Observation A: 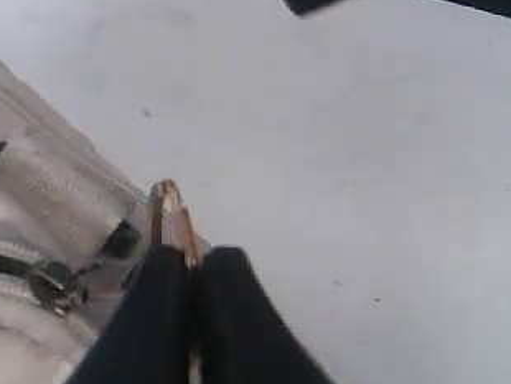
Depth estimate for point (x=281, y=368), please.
About 8.7 cm.
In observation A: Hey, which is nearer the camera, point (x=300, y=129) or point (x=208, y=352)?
Point (x=208, y=352).
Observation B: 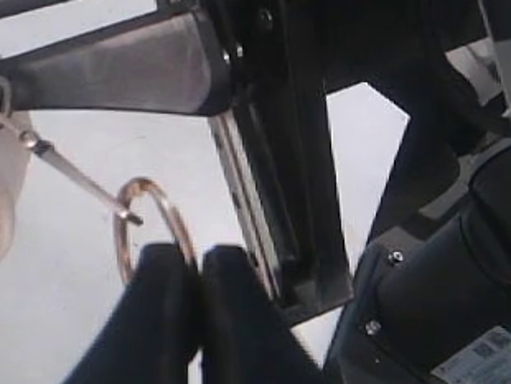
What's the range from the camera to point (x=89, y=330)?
About 42.5 cm.
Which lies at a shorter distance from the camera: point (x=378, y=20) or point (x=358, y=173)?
Point (x=378, y=20).
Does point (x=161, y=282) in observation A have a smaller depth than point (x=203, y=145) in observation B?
Yes.
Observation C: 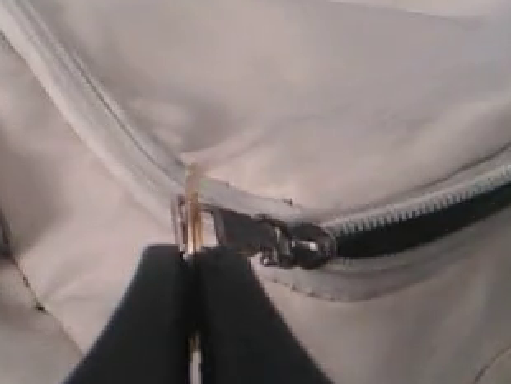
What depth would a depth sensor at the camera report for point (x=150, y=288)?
About 10.2 cm.
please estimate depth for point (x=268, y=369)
About 8.6 cm.
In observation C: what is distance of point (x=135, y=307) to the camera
About 9.8 cm.
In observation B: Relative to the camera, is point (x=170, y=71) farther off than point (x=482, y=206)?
No.
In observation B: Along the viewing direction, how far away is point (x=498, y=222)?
About 47.9 cm.
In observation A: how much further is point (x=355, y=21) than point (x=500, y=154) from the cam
About 9.8 cm.
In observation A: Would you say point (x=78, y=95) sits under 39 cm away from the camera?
No.
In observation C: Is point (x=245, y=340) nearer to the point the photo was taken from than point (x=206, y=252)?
Yes.
